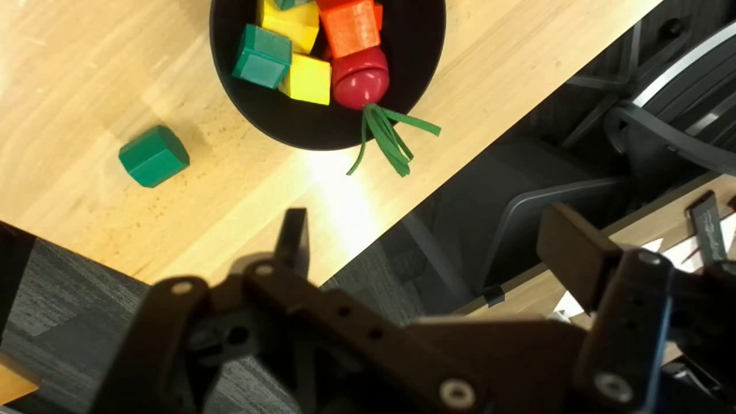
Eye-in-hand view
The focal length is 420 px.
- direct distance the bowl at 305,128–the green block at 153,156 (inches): 4.8
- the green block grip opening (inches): 1.9
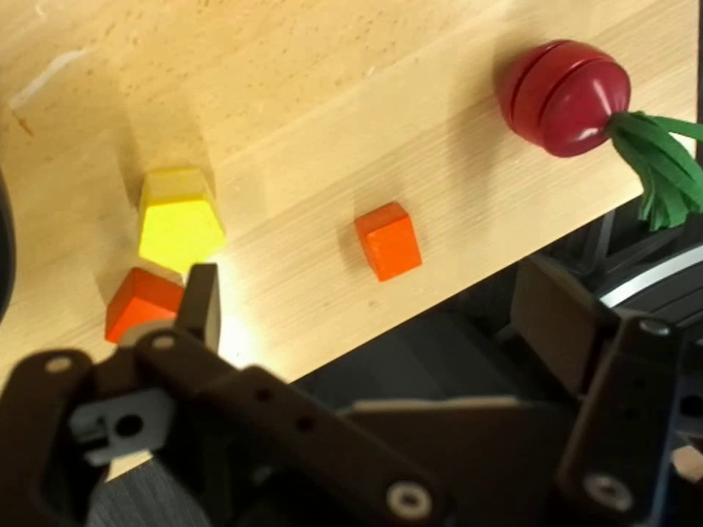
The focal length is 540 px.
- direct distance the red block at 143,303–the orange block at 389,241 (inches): 5.6
